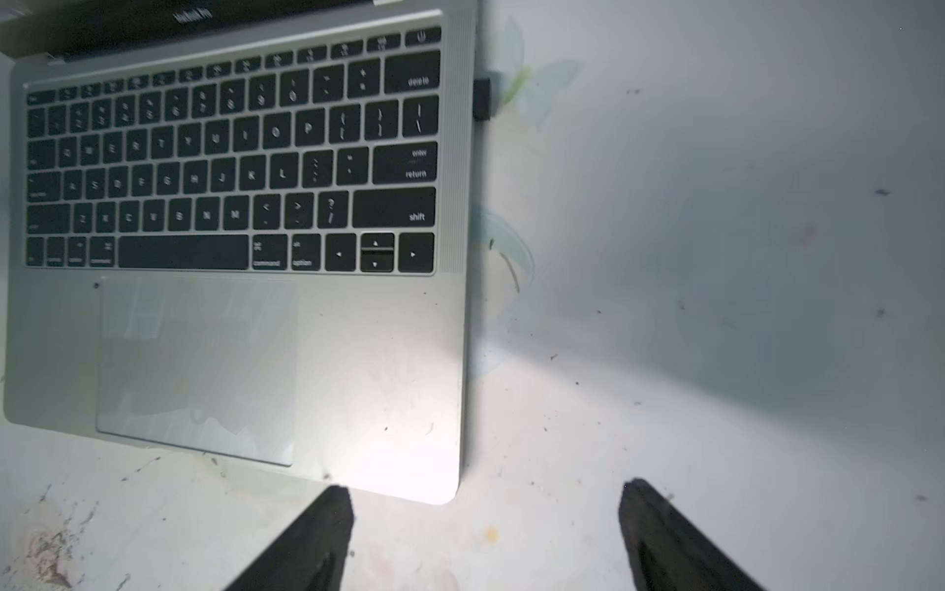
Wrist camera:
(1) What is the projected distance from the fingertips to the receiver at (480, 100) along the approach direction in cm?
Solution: 11.0
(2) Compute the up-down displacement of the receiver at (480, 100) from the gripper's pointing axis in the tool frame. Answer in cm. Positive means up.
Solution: 9.8
